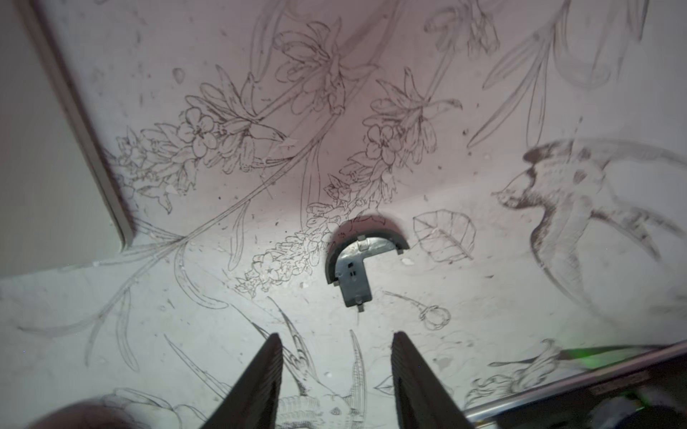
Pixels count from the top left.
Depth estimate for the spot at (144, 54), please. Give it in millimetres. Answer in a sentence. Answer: The camera sees the spot at (144, 54) at a depth of 120 millimetres.
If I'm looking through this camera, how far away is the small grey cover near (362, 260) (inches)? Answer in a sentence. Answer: The distance between the lens and the small grey cover near (362, 260) is 6.2 inches.
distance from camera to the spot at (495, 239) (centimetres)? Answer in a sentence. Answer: Along the camera's viewing axis, the spot at (495, 239) is 15.9 centimetres out.
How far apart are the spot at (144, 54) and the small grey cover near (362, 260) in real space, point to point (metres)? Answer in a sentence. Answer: The small grey cover near (362, 260) lies at a distance from the spot at (144, 54) of about 0.156 metres.
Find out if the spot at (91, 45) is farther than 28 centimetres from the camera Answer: no
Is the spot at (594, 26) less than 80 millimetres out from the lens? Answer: no
